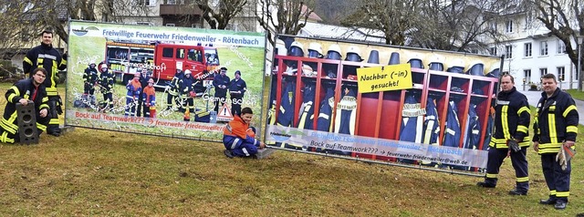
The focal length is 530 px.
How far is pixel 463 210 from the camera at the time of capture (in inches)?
257

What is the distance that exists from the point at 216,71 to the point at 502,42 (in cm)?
3409

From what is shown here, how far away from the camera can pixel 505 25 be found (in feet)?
121

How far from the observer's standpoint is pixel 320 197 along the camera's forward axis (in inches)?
257

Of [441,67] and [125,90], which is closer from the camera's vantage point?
[441,67]

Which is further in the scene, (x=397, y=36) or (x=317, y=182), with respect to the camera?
(x=397, y=36)

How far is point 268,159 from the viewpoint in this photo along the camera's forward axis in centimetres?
846

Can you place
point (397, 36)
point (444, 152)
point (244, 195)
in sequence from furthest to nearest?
point (397, 36), point (444, 152), point (244, 195)

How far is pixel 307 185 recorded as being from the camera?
7031mm

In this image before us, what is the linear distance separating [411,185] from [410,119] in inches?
37.7

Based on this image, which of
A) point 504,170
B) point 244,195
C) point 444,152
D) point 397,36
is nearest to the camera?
point 244,195

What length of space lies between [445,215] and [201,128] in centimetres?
410

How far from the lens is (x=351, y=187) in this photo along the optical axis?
7152mm

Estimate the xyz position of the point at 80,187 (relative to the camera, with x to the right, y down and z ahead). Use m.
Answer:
(-2.47, 0.92, 6.17)

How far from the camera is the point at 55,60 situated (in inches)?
354

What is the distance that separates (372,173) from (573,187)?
3.14m

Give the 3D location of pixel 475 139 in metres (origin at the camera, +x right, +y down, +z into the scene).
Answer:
(2.59, 0.43, 7.44)

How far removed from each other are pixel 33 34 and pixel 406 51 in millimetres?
17521

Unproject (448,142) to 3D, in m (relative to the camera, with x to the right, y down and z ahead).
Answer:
(2.22, 0.49, 7.48)

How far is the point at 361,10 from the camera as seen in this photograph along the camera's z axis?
30.8 m

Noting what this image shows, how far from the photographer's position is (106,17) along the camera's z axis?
86.8 ft

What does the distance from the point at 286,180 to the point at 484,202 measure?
2.65m
